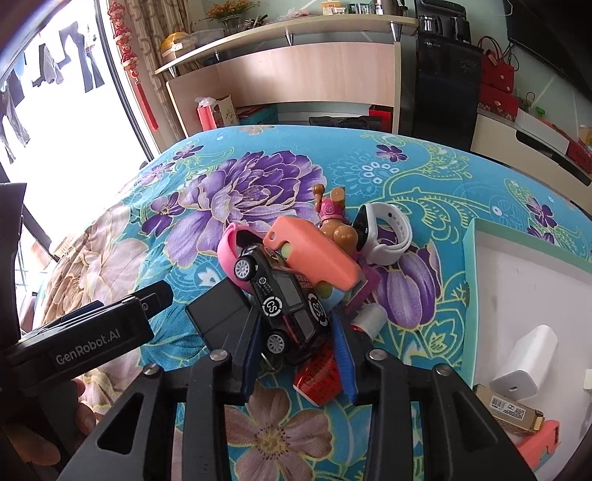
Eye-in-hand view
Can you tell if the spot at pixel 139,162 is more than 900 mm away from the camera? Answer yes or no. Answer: Yes.
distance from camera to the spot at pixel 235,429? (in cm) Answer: 10.8 cm.
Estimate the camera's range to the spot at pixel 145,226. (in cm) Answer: 24.9 cm.
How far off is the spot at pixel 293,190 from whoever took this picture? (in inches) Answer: 9.7 in.
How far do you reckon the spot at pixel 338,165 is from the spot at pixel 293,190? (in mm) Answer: 69 mm.
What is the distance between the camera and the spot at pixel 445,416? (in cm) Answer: 4.4 cm.
